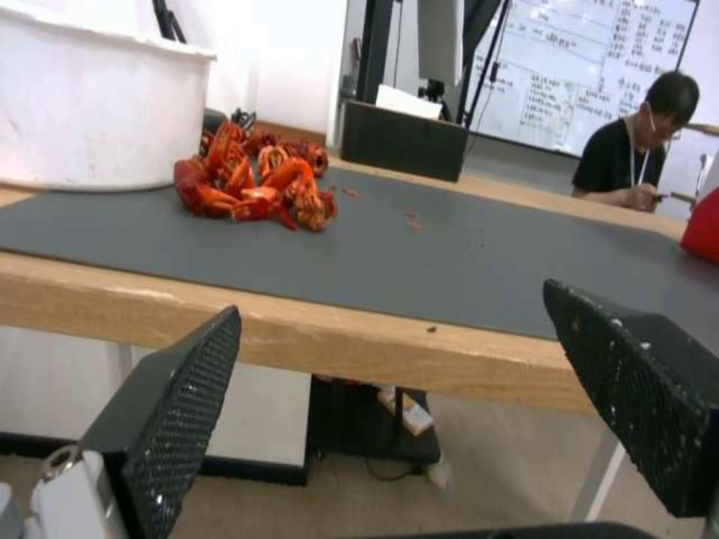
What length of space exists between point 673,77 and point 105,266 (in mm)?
2297

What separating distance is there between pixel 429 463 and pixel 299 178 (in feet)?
3.385

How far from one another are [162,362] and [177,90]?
254 millimetres

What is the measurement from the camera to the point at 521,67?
99.13 inches

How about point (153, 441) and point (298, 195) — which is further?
point (298, 195)

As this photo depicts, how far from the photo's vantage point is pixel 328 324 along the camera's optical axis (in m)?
0.185

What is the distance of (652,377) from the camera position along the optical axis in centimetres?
7.5

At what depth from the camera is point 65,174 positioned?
25.2 centimetres

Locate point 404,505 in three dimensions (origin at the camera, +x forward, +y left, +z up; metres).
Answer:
(1.083, -0.137, -0.523)

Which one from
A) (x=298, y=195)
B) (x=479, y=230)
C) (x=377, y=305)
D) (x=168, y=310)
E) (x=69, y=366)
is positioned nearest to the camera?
(x=168, y=310)

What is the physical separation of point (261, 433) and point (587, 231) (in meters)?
0.880

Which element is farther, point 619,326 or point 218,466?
point 218,466

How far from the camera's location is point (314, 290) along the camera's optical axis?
212 millimetres

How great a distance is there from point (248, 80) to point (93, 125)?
0.549 meters

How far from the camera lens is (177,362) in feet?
0.282

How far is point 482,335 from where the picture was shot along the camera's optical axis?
0.683 feet

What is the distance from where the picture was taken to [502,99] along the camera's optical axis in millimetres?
2583

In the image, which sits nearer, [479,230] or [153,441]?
[153,441]

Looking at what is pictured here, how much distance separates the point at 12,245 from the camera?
0.598ft

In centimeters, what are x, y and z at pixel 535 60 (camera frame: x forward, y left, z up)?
(250.5, -122.8, 111.0)

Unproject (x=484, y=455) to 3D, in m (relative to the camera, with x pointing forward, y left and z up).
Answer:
(1.305, -0.451, -0.495)

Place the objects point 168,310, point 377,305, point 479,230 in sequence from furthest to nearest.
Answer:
point 479,230 → point 377,305 → point 168,310

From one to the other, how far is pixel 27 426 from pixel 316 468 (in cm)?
82.5
